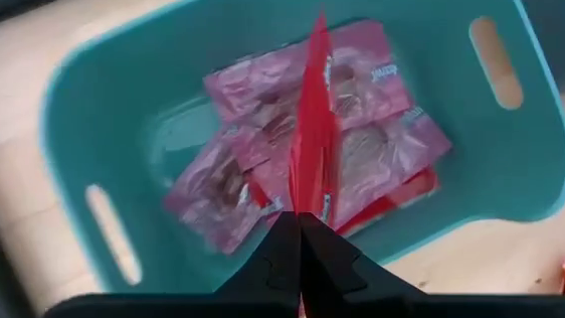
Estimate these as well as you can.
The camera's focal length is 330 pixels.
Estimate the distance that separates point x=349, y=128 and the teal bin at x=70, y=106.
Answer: roughly 0.142 metres
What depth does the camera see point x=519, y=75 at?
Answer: roughly 0.153 metres
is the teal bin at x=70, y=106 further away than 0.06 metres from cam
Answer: yes
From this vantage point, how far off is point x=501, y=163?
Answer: roughly 0.173 metres
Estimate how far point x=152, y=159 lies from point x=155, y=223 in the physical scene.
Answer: roughly 0.039 metres
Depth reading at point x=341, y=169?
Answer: roughly 0.193 metres
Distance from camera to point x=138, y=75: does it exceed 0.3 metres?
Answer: no
